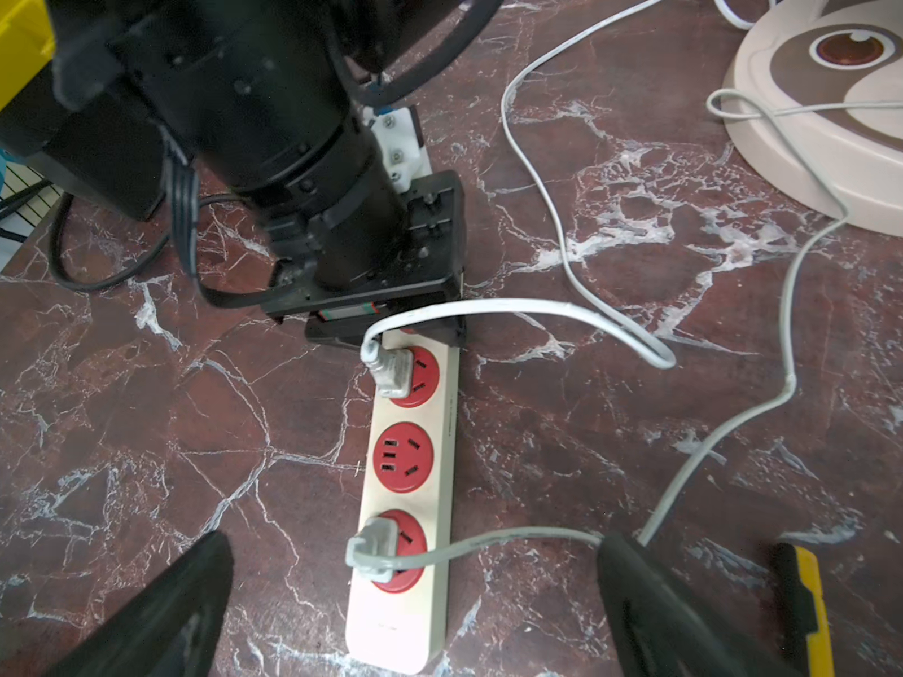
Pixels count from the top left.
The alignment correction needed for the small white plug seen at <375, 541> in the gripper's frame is 2.1cm to the left and 8.2cm down.
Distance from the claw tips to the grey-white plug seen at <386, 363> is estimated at 11.7cm.
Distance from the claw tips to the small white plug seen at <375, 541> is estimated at 10.6cm.
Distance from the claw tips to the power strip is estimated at 12.8cm.
